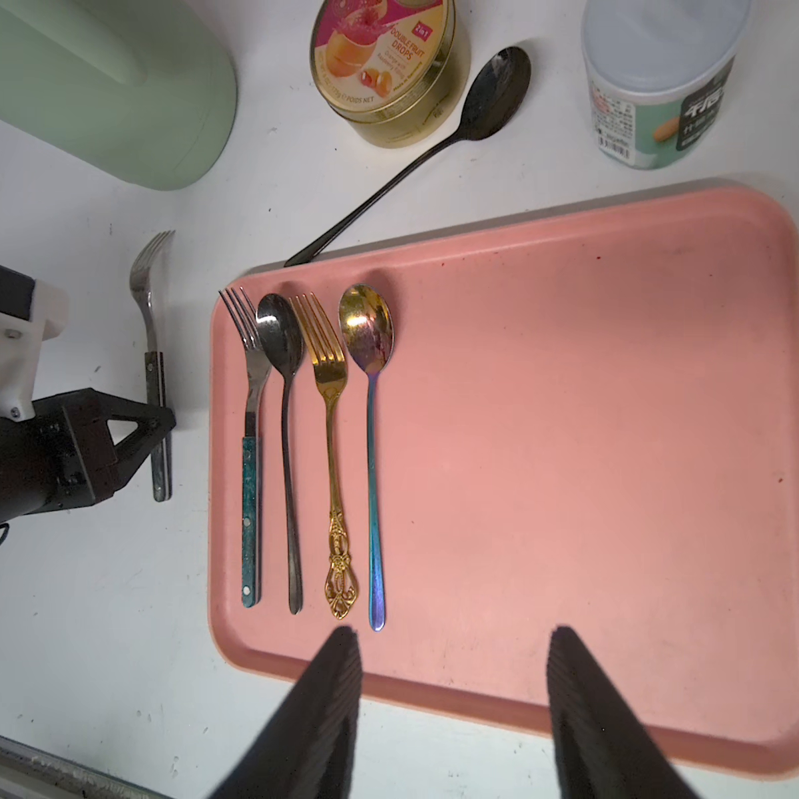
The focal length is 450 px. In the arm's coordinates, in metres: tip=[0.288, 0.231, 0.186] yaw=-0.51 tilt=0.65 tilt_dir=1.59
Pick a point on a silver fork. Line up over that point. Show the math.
Silver fork: pixel (238, 303)
Spot straight below the gripper: (562, 516)
Gap right in the image: about -0.235 m
Gap up in the image: about 0.135 m
Image right, in the arm's axes = (cos(yaw), sin(yaw)) = (cos(-0.51), sin(-0.51)) = (0.873, -0.488)
Image up, in the arm's axes = (-sin(yaw), cos(yaw)) = (0.488, 0.873)
Move = gap right * image right + gap up * image up = -0.235 * (0.873, -0.488) + 0.135 * (0.488, 0.873) = (-0.139, 0.233) m
Goal = tip + move = (0.288, 0.231) + (-0.139, 0.233) = (0.149, 0.464) m
Distance to move = sqrt((-0.139)^2 + 0.233^2) = 0.271 m
Lined up already (within 0.02 m)? 0.271 >= 0.02, so no
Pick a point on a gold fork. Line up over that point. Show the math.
Gold fork: pixel (318, 328)
Spot straight below the gripper: (562, 516)
Gap right in the image: about -0.162 m
Gap up in the image: about 0.112 m
Image right, in the arm's axes = (cos(yaw), sin(yaw)) = (cos(-0.51), sin(-0.51)) = (0.873, -0.488)
Image up, in the arm's axes = (-sin(yaw), cos(yaw)) = (0.488, 0.873)
Move = gap right * image right + gap up * image up = -0.162 * (0.873, -0.488) + 0.112 * (0.488, 0.873) = (-0.087, 0.177) m
Goal = tip + move = (0.288, 0.231) + (-0.087, 0.177) = (0.201, 0.408) m
Distance to move = sqrt((-0.087)^2 + 0.177^2) = 0.197 m
Lined up already (within 0.02 m)? 0.197 >= 0.02, so no
